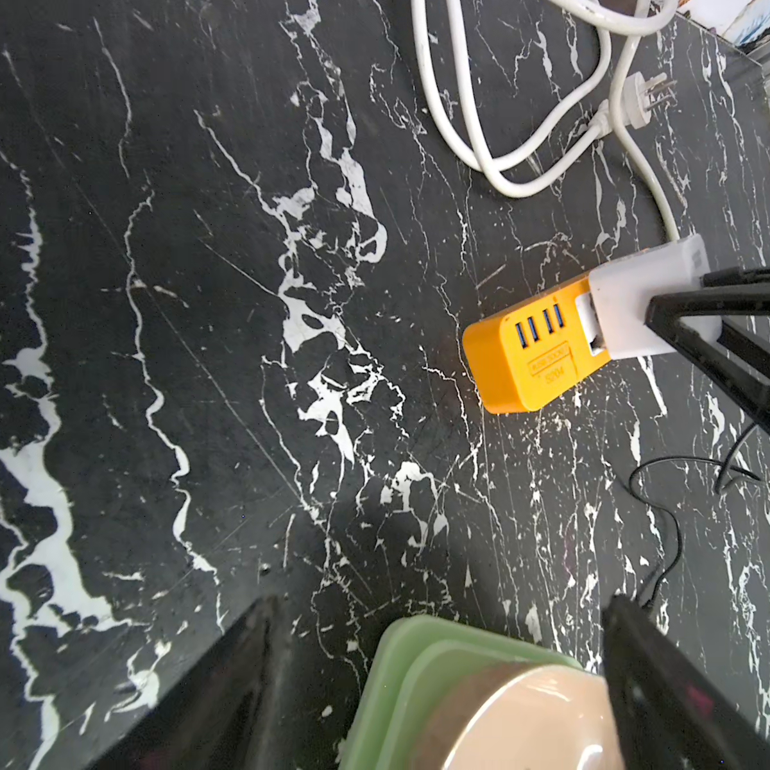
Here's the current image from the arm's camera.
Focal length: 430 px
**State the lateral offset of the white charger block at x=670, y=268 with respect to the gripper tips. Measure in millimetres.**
right by 108 millimeters

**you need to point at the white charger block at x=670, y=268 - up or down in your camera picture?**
up

